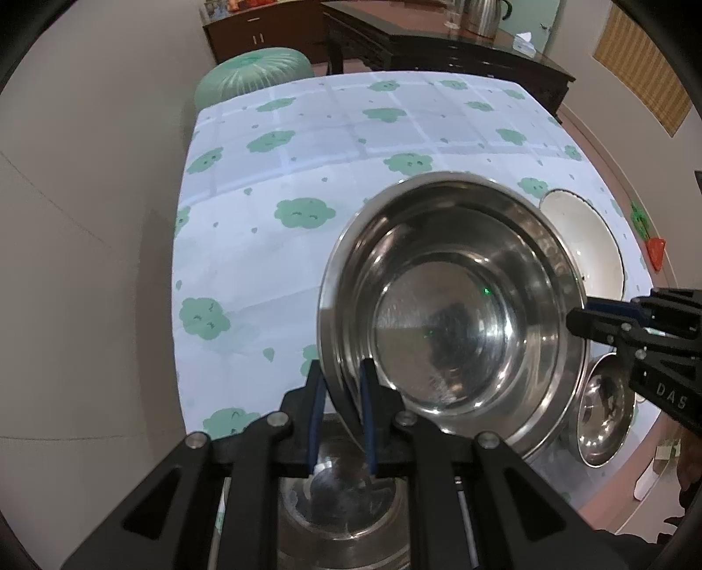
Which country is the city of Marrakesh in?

Marrakesh is in Morocco.

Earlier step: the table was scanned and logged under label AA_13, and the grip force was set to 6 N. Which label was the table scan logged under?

AA_13

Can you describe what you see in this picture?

Black grippers hold a shiny metal bowl over a table with a white cloud-patterned cloth, with other bowls nearby and a dark wooden table in the background.

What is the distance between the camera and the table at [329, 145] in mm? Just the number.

329

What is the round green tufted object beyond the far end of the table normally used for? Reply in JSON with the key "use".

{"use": "sitting on"}

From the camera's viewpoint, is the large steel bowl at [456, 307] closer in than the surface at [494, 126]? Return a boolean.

true

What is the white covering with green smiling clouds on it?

A tablecloth

